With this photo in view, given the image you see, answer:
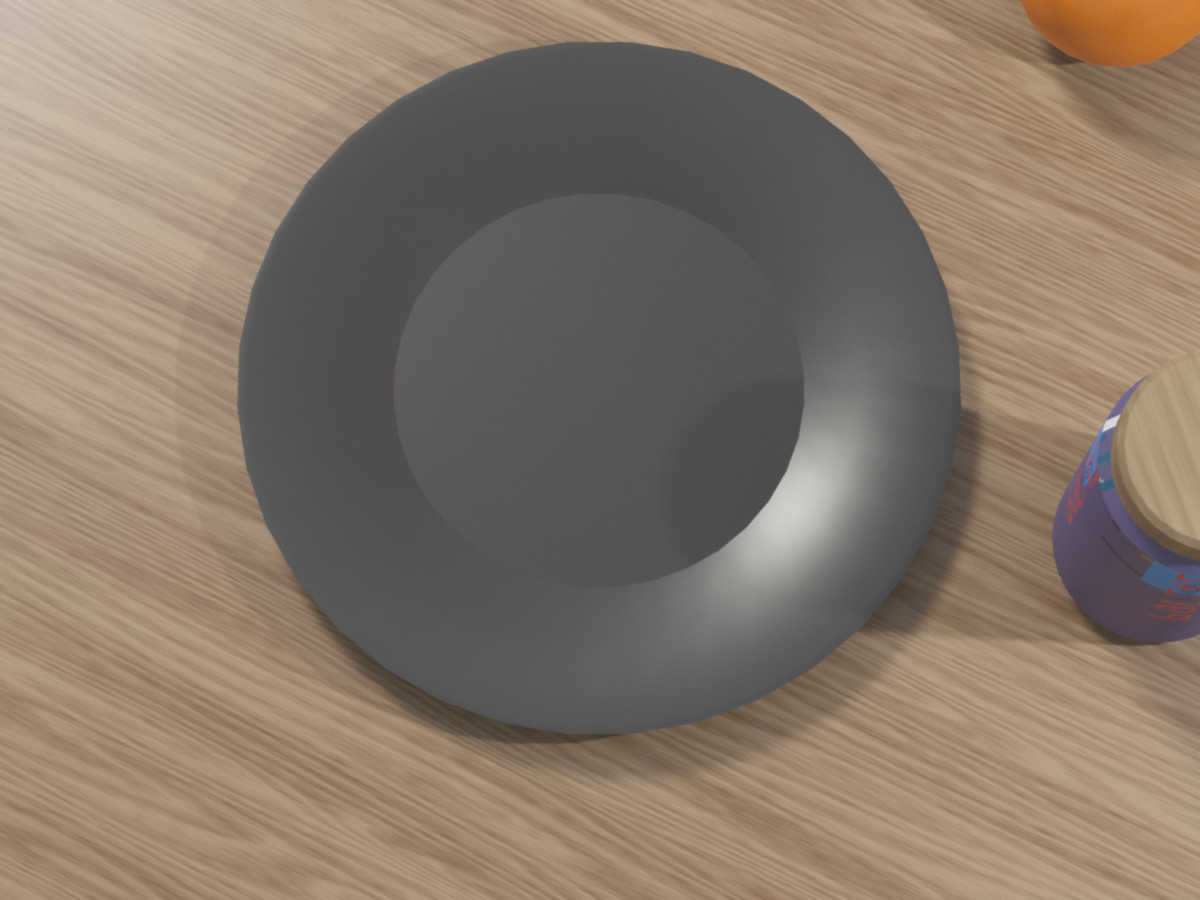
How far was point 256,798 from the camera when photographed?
943 millimetres

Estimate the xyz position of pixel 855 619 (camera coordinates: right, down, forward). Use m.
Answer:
(0.079, 0.053, 0.943)

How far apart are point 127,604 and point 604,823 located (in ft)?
0.545

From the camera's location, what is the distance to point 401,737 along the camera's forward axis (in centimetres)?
94.8

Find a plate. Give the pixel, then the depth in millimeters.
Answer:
(599, 387), 975 millimeters

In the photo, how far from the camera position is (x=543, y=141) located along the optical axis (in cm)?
99.1

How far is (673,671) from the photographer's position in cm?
94.1

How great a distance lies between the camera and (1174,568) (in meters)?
0.863

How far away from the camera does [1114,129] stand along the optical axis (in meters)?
1.002

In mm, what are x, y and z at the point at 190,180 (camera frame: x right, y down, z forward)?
(-135, -89, 998)

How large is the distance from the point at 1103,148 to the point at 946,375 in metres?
0.101

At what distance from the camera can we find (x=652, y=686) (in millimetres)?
939

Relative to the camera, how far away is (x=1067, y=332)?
984 millimetres

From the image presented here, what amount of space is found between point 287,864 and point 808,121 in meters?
0.291

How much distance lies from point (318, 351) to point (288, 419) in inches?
0.98
